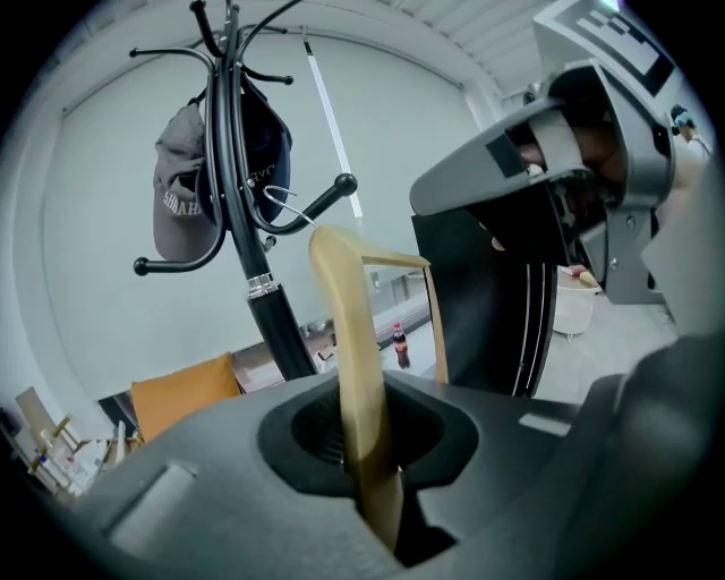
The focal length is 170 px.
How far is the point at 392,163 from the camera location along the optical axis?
30.73 inches

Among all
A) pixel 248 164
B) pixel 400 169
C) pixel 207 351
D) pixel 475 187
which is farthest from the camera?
pixel 400 169

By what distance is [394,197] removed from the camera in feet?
2.638

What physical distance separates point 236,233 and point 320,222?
1.740ft

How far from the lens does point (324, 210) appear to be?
0.514ft

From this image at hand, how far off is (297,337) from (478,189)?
237 mm

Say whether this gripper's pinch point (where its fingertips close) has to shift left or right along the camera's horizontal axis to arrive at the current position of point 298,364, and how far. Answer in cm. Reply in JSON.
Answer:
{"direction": "left", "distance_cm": 9.5}

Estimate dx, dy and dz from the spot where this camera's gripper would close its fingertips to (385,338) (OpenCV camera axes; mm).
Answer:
(121, 227, 831)

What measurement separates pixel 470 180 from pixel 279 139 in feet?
0.897

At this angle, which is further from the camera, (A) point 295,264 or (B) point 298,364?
(A) point 295,264

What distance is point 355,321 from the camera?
10.6 centimetres

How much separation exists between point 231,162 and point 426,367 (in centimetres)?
90.8

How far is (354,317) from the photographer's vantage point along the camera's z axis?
107 mm

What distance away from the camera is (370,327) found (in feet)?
0.355

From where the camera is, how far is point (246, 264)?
0.591ft

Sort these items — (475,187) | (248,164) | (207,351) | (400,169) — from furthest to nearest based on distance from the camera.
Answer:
(400,169)
(207,351)
(248,164)
(475,187)

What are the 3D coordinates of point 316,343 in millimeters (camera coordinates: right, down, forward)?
(-258, 309, 914)

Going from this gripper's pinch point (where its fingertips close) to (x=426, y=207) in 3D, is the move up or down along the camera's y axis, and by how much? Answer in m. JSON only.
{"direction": "up", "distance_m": 0.108}

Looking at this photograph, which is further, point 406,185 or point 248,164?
point 406,185

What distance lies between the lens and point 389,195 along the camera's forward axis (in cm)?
78.9

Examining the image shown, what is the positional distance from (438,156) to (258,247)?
1.298 meters

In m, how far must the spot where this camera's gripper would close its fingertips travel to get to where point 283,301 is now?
0.148

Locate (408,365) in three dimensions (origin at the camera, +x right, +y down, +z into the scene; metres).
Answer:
(0.214, 0.362, 0.752)

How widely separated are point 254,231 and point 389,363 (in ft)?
2.598

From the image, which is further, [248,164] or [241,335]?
[241,335]

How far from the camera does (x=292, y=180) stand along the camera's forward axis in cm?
58.8

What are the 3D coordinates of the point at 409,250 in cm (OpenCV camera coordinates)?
(24.6, -20.0, 87.4)
